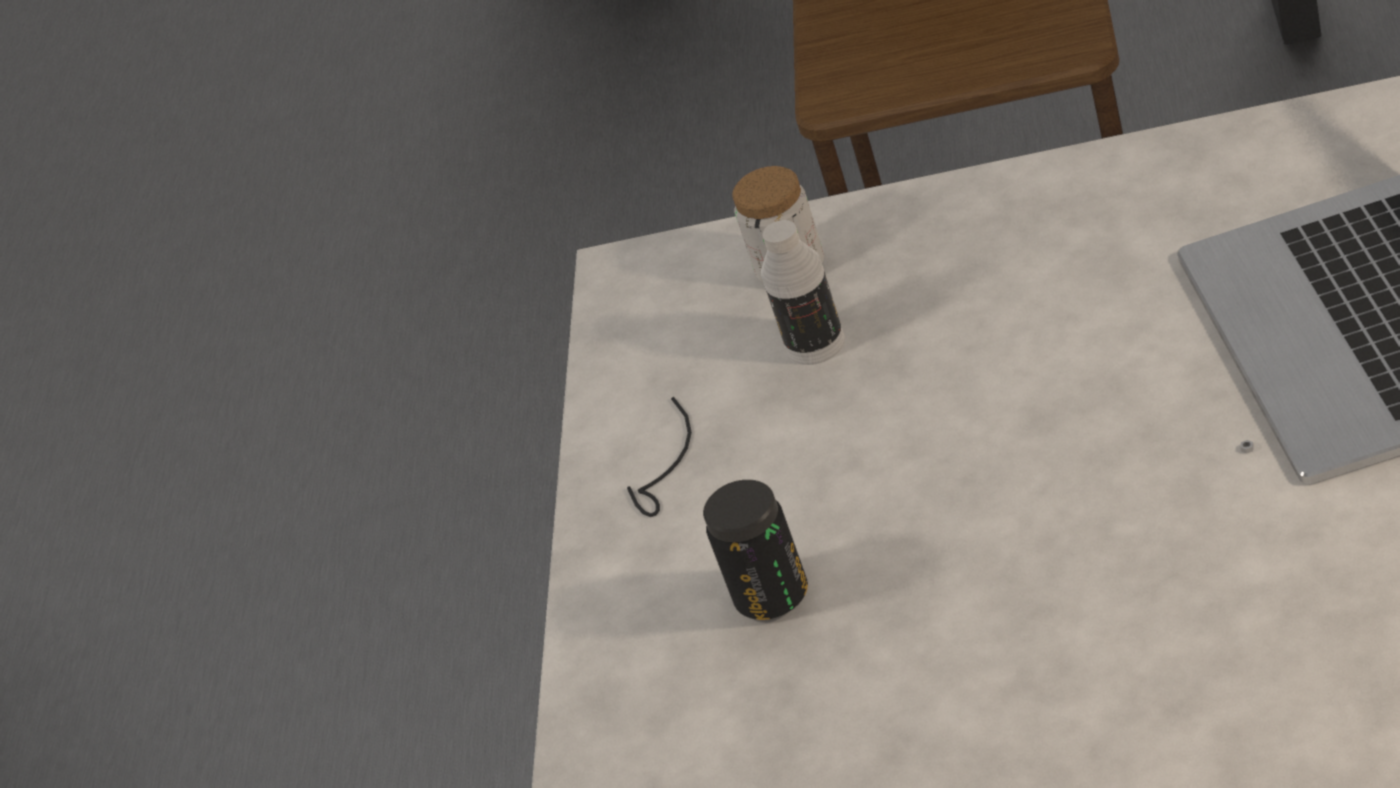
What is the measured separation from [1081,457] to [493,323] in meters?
2.043

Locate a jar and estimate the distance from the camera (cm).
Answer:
[754, 549], 194.1 cm

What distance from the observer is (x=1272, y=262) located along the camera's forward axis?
213.5 centimetres

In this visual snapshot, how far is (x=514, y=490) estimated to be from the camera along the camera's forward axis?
3.655 metres

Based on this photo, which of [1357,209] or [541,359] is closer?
[1357,209]

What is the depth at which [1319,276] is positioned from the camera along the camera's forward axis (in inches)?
82.84

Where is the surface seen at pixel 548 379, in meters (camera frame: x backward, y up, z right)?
(-3.827, 0.022, -0.235)

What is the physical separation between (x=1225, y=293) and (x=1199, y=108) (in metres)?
1.829

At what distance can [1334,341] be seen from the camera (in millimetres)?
2042

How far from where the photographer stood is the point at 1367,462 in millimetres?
1942

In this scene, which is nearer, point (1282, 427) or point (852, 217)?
point (1282, 427)

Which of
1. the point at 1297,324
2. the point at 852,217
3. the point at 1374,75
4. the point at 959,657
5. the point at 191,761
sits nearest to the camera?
the point at 959,657

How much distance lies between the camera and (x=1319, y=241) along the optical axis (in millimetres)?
2137

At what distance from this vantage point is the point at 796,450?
7.026ft

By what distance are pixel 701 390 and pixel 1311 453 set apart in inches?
22.05

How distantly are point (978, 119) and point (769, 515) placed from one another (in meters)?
2.190

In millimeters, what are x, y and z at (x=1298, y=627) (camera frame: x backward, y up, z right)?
(-1845, -174, 447)

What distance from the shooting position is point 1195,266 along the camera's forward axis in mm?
2159
